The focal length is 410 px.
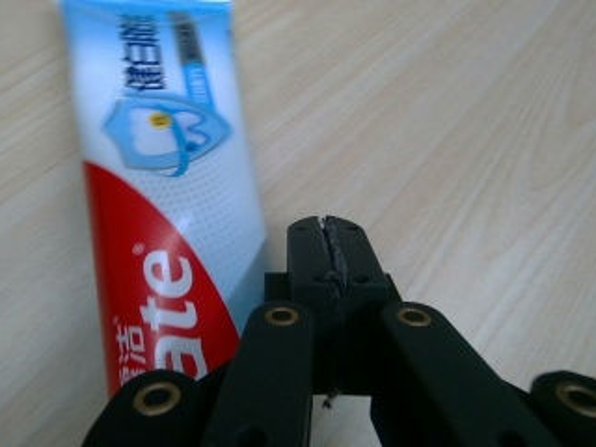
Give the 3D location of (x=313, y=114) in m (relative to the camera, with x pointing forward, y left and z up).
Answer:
(0.148, -0.006, 0.040)

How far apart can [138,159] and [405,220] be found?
0.087 m

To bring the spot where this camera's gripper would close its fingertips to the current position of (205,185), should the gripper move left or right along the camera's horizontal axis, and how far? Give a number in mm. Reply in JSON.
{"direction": "left", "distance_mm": 31}

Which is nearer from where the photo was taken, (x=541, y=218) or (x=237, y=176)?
(x=237, y=176)

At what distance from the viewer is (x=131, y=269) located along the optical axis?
0.098 m

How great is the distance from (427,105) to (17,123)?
14.5 centimetres

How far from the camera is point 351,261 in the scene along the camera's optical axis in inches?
3.34

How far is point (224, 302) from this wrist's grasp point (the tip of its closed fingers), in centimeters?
3.3

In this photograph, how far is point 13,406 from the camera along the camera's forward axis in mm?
97

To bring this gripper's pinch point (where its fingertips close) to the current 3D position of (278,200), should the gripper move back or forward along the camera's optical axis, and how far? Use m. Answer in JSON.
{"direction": "forward", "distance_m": 0.019}

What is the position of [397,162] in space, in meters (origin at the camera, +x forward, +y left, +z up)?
(0.148, -0.036, 0.022)

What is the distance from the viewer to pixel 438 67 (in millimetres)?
171

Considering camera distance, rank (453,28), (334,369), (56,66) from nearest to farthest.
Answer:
(334,369) → (56,66) → (453,28)

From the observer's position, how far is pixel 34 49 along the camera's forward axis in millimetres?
134

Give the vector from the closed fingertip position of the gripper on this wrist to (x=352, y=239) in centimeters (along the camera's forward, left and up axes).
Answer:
(-2.0, -0.6, 0.4)

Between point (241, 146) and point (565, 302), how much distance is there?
122 mm

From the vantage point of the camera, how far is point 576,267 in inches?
5.81

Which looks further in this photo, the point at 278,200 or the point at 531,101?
the point at 531,101

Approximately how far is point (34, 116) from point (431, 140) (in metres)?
0.138

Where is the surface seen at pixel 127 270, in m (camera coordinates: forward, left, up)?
(0.098, 0.042, -0.012)

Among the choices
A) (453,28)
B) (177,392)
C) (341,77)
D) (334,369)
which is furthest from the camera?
(453,28)

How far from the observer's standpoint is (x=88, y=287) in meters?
0.111

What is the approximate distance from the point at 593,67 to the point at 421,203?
12.6cm

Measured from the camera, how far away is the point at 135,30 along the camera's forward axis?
120 millimetres

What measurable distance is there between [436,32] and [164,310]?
163 mm

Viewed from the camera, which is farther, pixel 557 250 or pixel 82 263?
pixel 557 250

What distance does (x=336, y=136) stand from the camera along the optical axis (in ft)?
0.481
